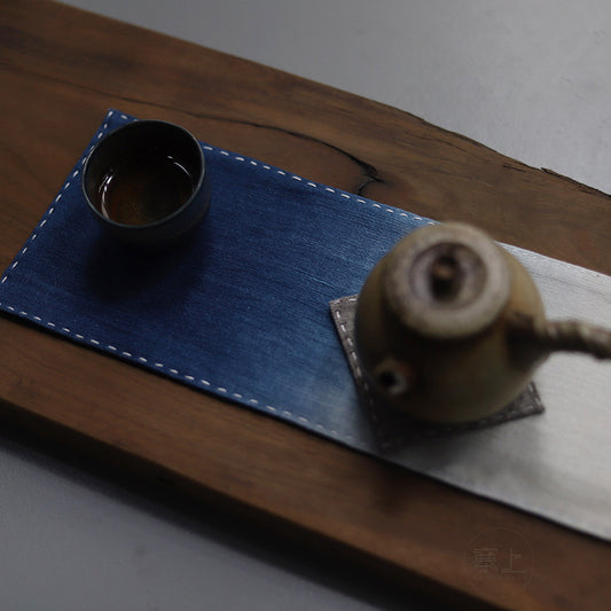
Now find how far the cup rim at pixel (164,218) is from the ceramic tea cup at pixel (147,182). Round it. About 4 cm
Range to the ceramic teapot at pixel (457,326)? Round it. About 49 cm
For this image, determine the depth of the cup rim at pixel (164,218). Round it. About 59 cm
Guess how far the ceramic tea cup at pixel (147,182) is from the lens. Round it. About 62 cm
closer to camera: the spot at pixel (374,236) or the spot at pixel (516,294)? The spot at pixel (516,294)
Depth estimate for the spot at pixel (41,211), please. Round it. About 64 cm
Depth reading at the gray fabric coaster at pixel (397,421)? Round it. About 57 cm
